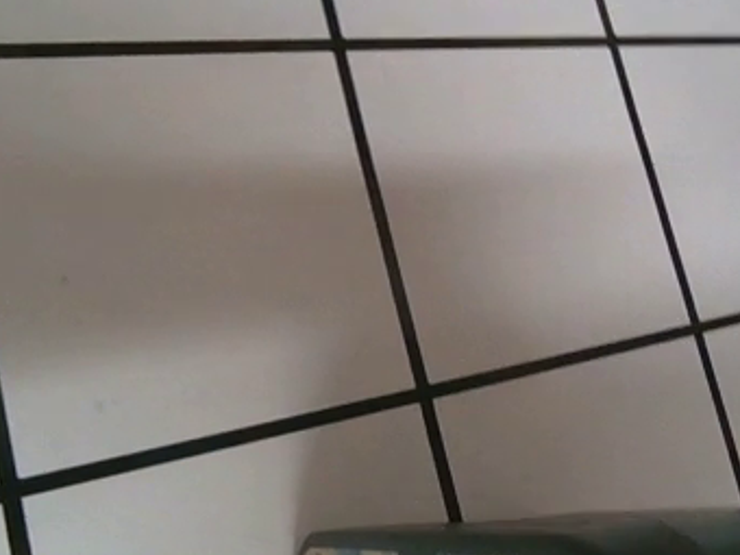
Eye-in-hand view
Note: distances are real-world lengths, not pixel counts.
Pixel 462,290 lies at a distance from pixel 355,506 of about 0.066 metres.
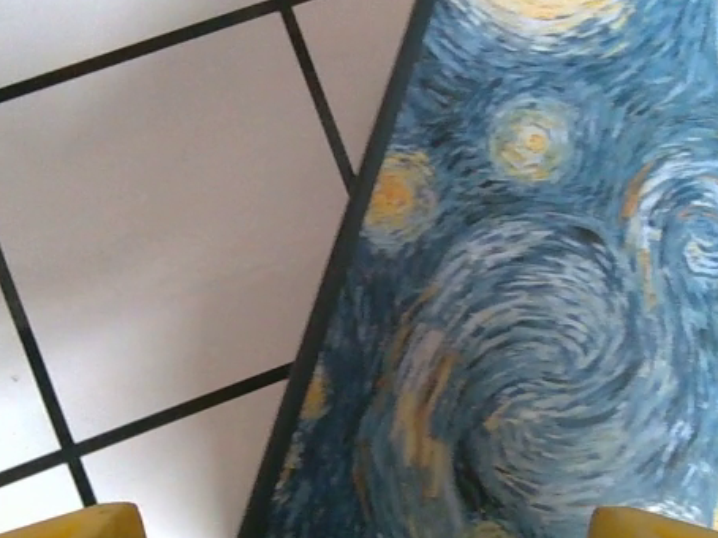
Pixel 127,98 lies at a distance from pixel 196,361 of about 0.076 metres.
